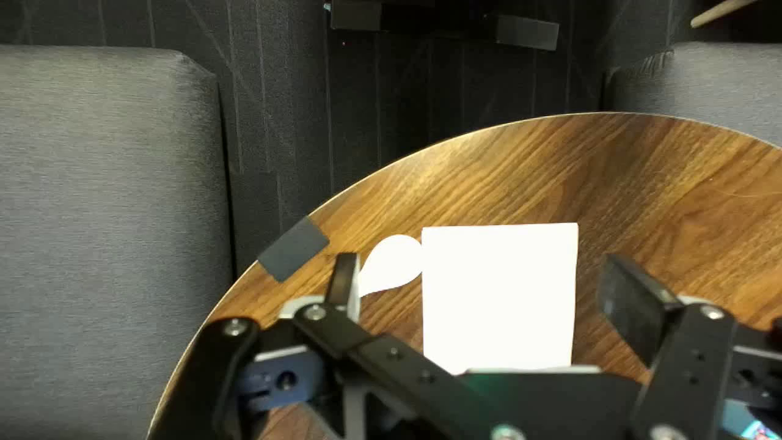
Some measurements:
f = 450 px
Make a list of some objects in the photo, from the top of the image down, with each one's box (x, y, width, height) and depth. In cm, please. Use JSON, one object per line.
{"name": "gray upholstered seat", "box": [604, 42, 178, 103], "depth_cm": 99.7}
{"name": "gray upholstered seat", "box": [0, 46, 232, 394], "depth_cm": 94.5}
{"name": "gray tape piece", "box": [258, 216, 71, 66], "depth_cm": 33.4}
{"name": "white square paper", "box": [422, 223, 156, 151], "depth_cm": 35.6}

